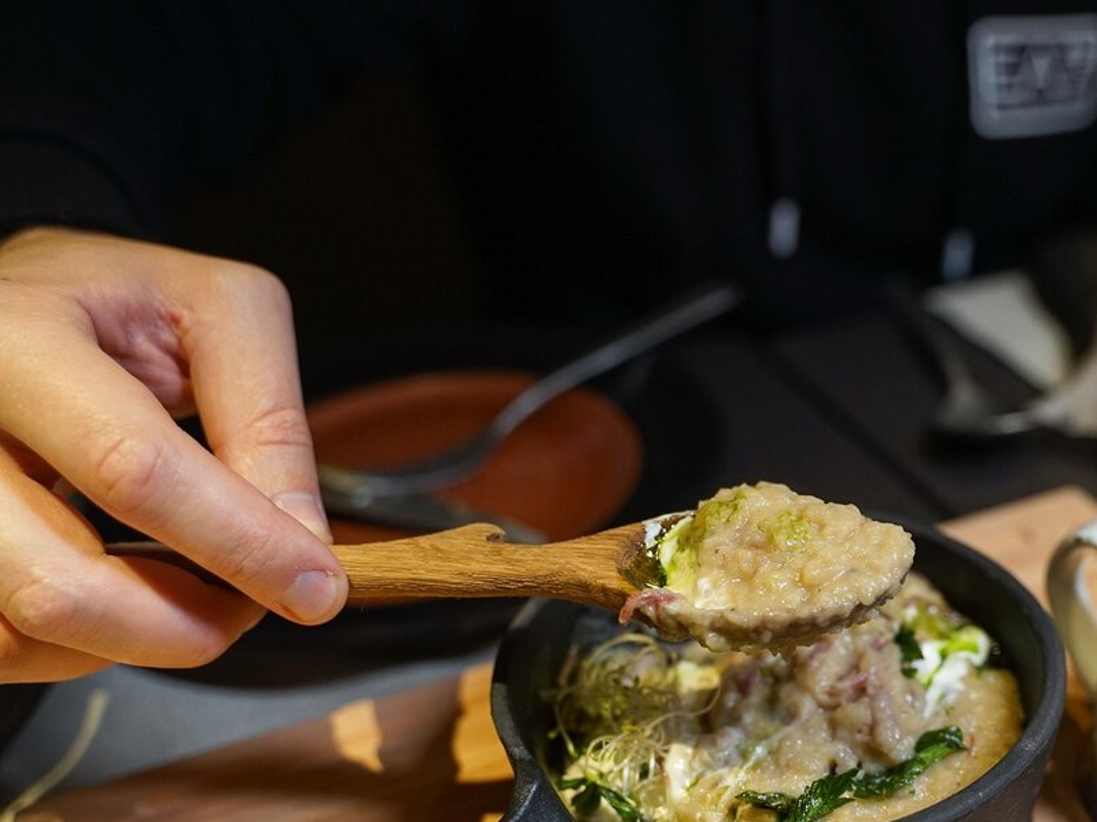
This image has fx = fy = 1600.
[request] Tell which is farther away: the blurred metal utensil at pixel (471, 454) or the wooden spoon. Answer in a sentence.
[reply] The blurred metal utensil is farther.
[request] Work out which of the brown ceramic dish and the surface at (276, 802) is closer to the camera. Answer in a sentence.
[reply] It's the surface at (276, 802).
[request] the depth at the surface at (323, 767)? Answer in a sentence.
[reply] I'd say 40.0 cm.
[request] what depth is the surface at (812, 780) at
Tell me briefly.
[reply] About 34.8 cm.
[request] Checking: how far is the surface at (194, 529) from my camera right now? Tell me briefly.
[reply] 32.1 cm from the camera.
[request] Between the brown ceramic dish at pixel (519, 476) and the blurred metal utensil at pixel (471, 454), what's the distance? Tell me briefly.
[reply] Around 1.7 cm, point to point.
